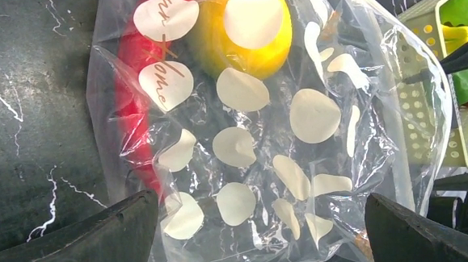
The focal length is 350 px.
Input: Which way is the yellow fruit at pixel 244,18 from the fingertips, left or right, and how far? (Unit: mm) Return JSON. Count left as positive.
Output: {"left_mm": 8}
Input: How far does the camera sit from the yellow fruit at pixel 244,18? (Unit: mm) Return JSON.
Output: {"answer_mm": 164}
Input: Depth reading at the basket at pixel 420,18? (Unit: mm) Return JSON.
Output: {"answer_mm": 390}
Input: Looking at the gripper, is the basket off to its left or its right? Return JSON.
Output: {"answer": "right"}
